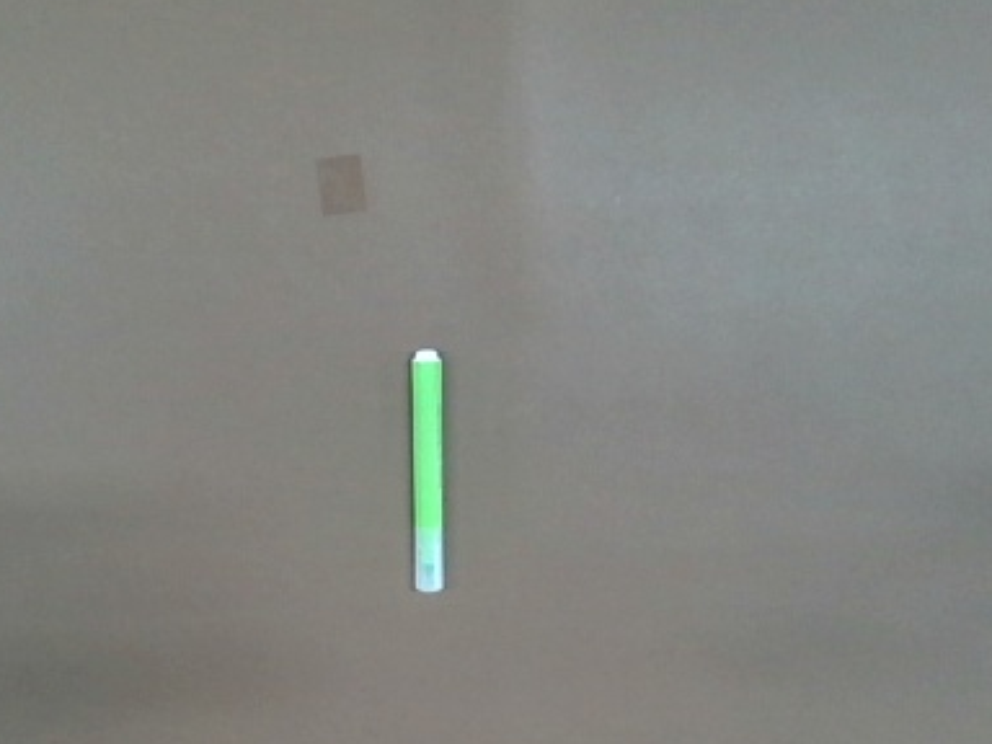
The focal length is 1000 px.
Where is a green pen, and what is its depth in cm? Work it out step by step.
Pixel: (424, 362)
Edge pixels: (427, 350), (427, 590)
Apparent size = 590 - 350 = 240 px
Actual size ≈ 13.3 cm
Distance from the camera = focal length · actual size / apparent size = 1000 · 13.3 / 240 = 55.4 cm
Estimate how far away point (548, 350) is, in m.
0.545
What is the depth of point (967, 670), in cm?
58.1
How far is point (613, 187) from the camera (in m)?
0.532
